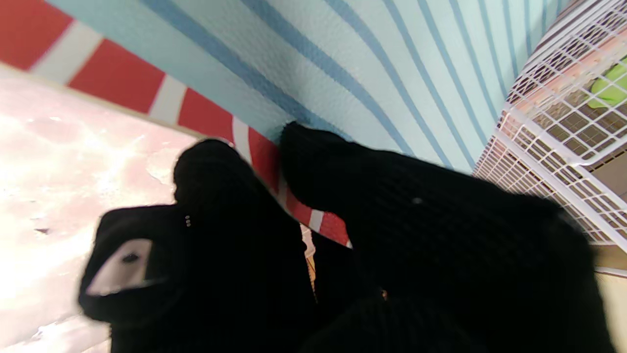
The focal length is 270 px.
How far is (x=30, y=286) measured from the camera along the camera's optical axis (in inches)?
6.00

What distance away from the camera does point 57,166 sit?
10.8 centimetres

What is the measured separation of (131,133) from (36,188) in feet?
0.151

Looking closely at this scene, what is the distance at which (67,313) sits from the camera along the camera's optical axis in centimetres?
19.4

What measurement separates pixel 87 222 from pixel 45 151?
51mm

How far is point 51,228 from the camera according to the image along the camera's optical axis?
12.9 centimetres

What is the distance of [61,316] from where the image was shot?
0.194 meters

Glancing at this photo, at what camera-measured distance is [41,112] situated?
0.091 meters

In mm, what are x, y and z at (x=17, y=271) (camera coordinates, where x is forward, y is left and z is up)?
(140, 152, -49)

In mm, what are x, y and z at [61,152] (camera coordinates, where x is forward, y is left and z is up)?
(104, 95, 11)

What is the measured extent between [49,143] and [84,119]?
0.017m

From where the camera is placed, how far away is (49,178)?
0.110m

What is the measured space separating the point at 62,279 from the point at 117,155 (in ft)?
0.354

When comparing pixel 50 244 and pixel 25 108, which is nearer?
pixel 25 108

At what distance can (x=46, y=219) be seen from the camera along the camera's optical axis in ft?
0.409

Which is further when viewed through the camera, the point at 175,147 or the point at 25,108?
the point at 175,147

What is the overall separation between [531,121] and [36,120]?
0.942 feet

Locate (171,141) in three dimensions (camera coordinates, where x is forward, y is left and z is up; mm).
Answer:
(125, 62, 18)

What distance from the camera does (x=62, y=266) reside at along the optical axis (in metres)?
0.154
